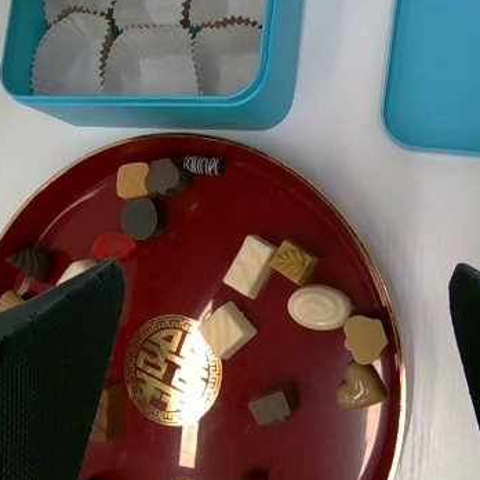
1. Which direction, right or left, would a robot push the square teal tin seen at 262,102 to get it to the gold emblem seen at 171,367?
left
2. Which way, up or down in the image, would the square teal tin seen at 262,102 have to slide to end up at the red plate seen at 327,461?
down
3. For the square teal tin seen at 262,102 to reach the gold emblem seen at 171,367, which vertical direction in the image does it need to move?
down
